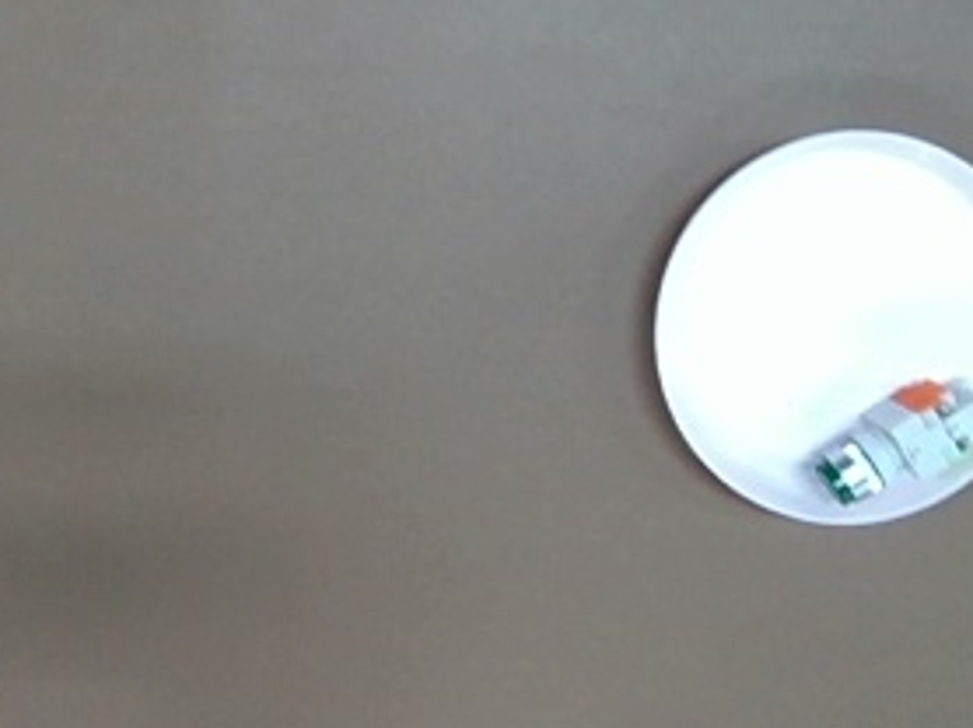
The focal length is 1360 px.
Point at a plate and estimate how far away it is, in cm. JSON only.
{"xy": [859, 264], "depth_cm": 63.8}
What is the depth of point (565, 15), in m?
0.63
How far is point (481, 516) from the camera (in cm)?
65.7
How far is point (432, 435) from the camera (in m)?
0.65
